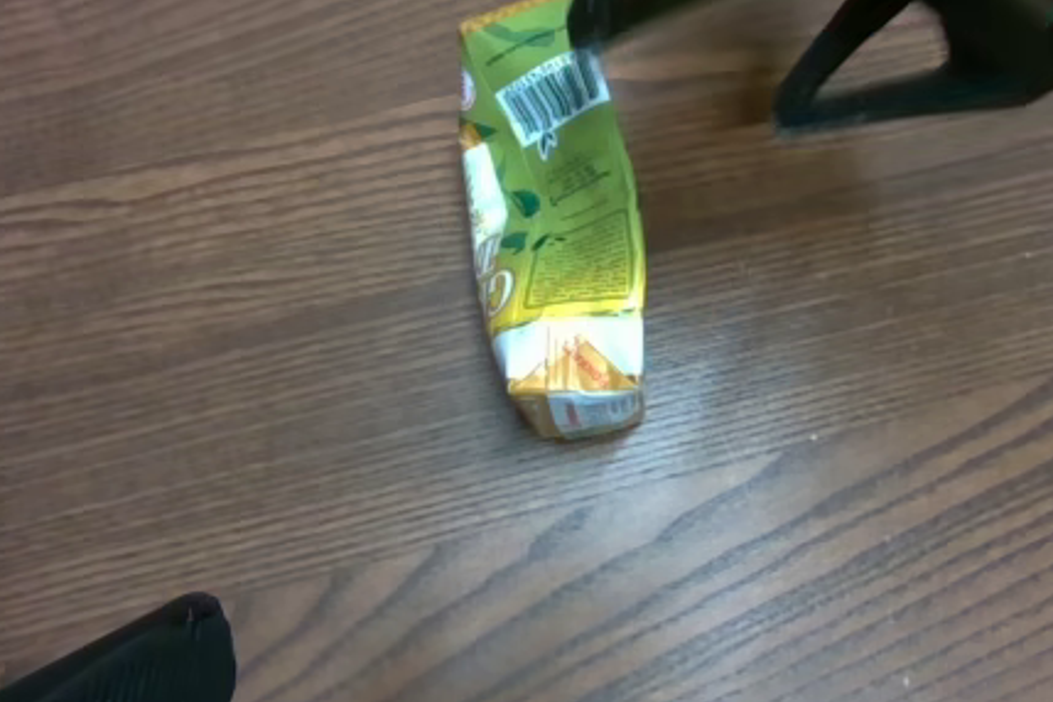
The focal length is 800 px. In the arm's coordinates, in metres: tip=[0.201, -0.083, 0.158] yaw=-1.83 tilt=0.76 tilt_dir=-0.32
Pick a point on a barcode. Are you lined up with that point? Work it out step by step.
Barcode: at (560, 89)
Going straight down, the gripper lands at: (599, 619)
Gap right in the picture ≈ -0.016 m
Gap up in the picture ≈ 0.152 m
Picture right, in the arm's axes = (cos(yaw), sin(yaw)) = (cos(-1.83), sin(-1.83)) = (-0.256, -0.967)
Picture up, in the arm's axes = (-sin(yaw), cos(yaw)) = (0.967, -0.256)
Move = gap right × picture right + gap up × picture up = -0.016 × (-0.256, -0.967) + 0.152 × (0.967, -0.256) = (0.151, -0.023) m
New position = tip + move = (0.201, -0.083) + (0.151, -0.023) = (0.352, -0.106) m
Distance to move = √(0.151² + (-0.023)²) = 0.153 m
Lined up (within 0.02 m)? 0.153 ≥ 0.02, so no
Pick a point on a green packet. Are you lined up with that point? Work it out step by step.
Green packet: at (548, 173)
Going straight down, the gripper lands at: (599, 619)
Gap right in the picture ≈ -0.020 m
Gap up in the picture ≈ 0.128 m
Picture right, in the arm's axes = (cos(yaw), sin(yaw)) = (cos(-1.83), sin(-1.83)) = (-0.256, -0.967)
Picture up, in the arm's axes = (-sin(yaw), cos(yaw)) = (0.967, -0.256)
Move = gap right × picture right + gap up × picture up = -0.020 × (-0.256, -0.967) + 0.128 × (0.967, -0.256) = (0.129, -0.013) m
New position = tip + move = (0.201, -0.083) + (0.129, -0.013) = (0.330, -0.096) m
Distance to move = √(0.129² + (-0.013)²) = 0.130 m
Lined up (within 0.02 m)? 0.130 ≥ 0.02, so no
